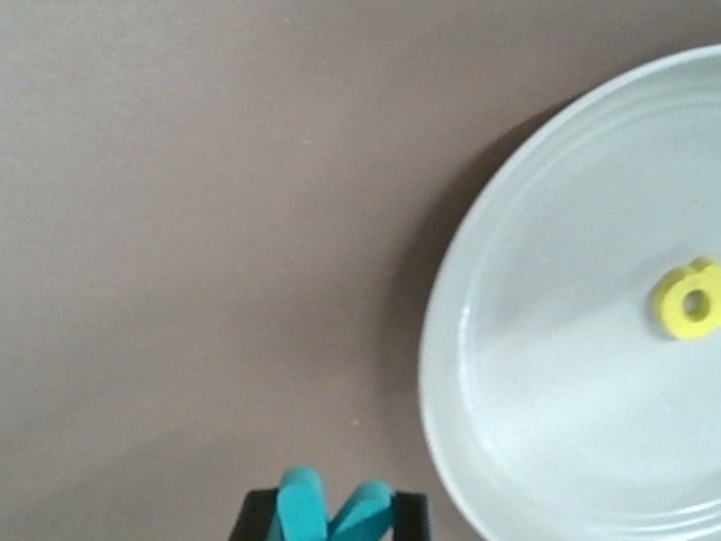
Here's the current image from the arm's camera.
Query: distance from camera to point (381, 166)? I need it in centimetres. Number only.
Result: 24.5
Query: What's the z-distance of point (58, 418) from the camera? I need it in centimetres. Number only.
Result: 26.5
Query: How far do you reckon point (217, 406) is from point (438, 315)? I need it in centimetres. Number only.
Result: 8.7
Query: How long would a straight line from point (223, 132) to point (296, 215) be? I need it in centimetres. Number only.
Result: 3.5
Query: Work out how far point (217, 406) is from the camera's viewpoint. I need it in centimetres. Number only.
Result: 26.8
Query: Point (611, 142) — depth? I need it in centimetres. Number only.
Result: 23.9
